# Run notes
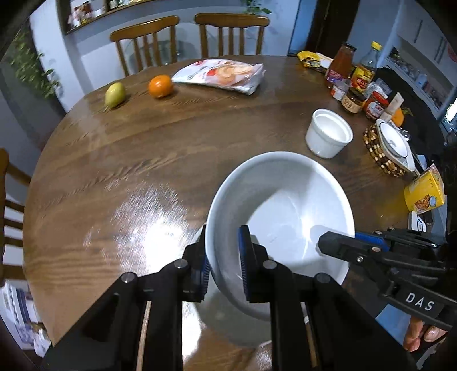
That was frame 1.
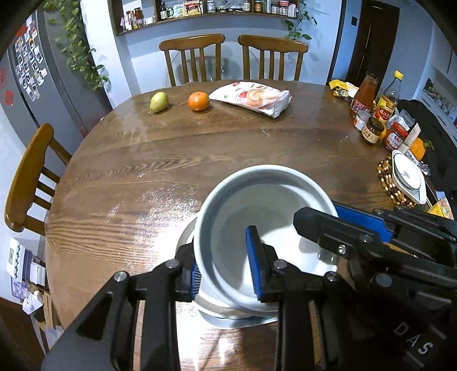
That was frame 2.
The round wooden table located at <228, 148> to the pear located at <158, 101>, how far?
about 26.6 centimetres
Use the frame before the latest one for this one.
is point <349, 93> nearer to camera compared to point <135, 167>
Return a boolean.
false
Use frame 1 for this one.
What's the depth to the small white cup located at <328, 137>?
about 24.0 centimetres
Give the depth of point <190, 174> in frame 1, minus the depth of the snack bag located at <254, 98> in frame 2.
-14.3 centimetres
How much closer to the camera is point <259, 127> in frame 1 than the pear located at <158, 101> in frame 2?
11.1 centimetres
